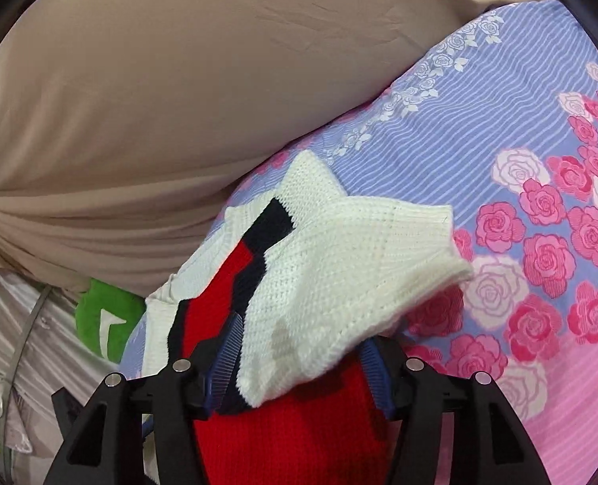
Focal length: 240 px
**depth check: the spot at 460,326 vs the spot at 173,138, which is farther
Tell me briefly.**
The spot at 173,138, I'd say.

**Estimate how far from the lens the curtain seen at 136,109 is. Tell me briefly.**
Estimated at 0.207 metres.

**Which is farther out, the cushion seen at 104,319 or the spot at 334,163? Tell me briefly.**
The farther one is the cushion seen at 104,319.

